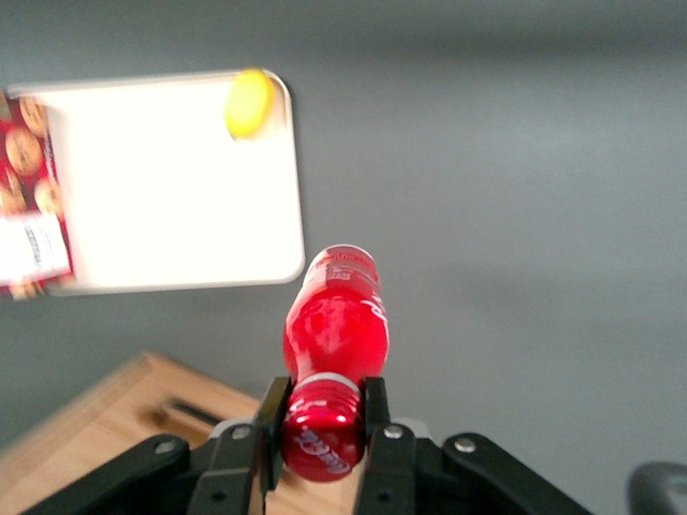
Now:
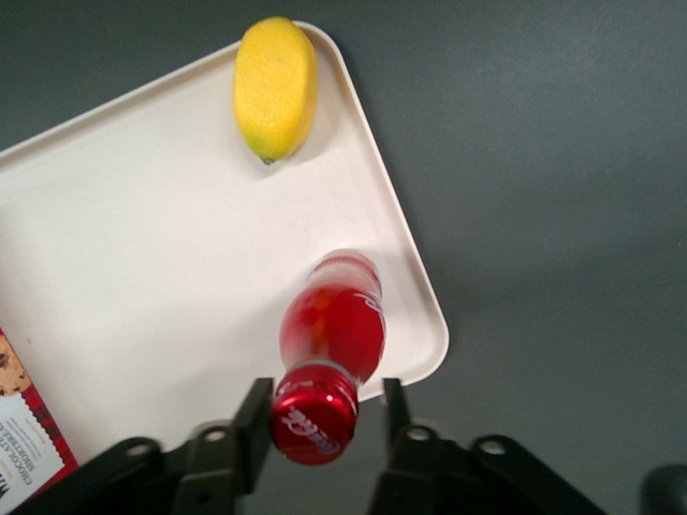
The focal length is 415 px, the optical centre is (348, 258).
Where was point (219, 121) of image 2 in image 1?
[214, 107]
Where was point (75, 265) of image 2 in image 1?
[108, 156]
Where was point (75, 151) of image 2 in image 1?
[130, 95]
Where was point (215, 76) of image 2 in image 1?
[220, 83]
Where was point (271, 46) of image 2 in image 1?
[248, 85]
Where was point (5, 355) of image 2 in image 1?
[53, 192]
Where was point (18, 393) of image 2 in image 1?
[53, 215]
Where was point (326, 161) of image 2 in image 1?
[264, 149]
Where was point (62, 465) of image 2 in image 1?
[64, 264]
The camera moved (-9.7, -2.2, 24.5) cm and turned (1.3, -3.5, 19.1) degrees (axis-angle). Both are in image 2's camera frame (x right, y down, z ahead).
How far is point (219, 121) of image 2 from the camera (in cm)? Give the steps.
In image 1: (214, 107)
Lens distortion: small
With the camera's turn undone = (214, 107) rotated by (-1.3, 3.5, -19.1) degrees = (203, 167)
Shift in y = 167 - 121 = 46 px
Pixels from centre = 167 - 258 = -91 px
Depth = (focal length * move down - pixels from centre * move ahead) / shift = (415 * (-2.2) - (-91) * 24.5) / 46 = (-913 - (-2229.5)) / 46 = 1316.5 / 46 = 28.6 cm
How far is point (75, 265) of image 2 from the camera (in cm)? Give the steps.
In image 1: (108, 156)
Lens distortion: small
With the camera's turn undone = (108, 156) rotated by (-1.3, 3.5, -19.1) degrees = (123, 246)
Shift in x = 123 - 75 = 48 px
Pixels from centre = 123 - 348 = -225 px
Depth = (focal length * move right - pixels from centre * move ahead) / shift = (415 * (-9.7) - (-225) * 24.5) / 48 = (-4025.5 - (-5512.5)) / 48 = 1487 / 48 = 31.0 cm
